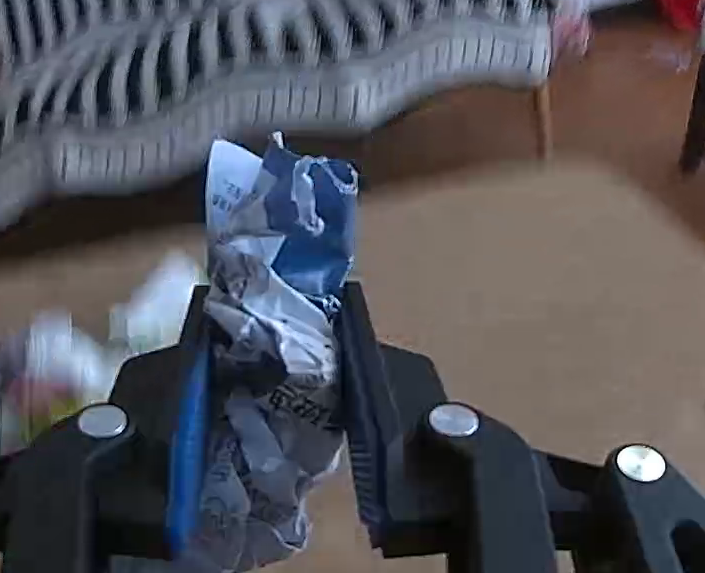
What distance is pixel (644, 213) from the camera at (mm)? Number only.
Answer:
568
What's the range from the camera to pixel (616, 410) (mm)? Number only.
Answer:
414
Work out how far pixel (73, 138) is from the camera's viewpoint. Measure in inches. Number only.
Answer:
43.1
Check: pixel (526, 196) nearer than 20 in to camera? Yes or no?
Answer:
no
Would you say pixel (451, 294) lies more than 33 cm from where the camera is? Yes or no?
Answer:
yes
